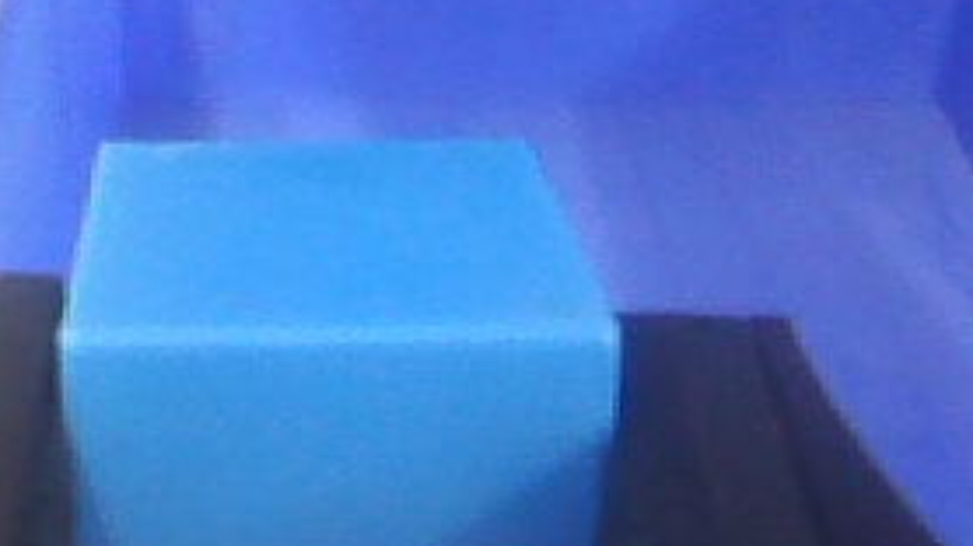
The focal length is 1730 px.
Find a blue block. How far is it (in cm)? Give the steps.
Pixel: (341, 351)
Endpoints: (80, 476), (601, 464)
Span in pixels = √((601 − 80)² + (476 − 464)²) = 521 px
Physical span ≈ 3.2 cm
Depth = focal length × physical span ÷ span in pixels = 1730 × 3.2 ÷ 521 = 10.6 cm
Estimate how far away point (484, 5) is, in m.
0.621
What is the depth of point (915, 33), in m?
0.631
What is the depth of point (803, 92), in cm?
64.3
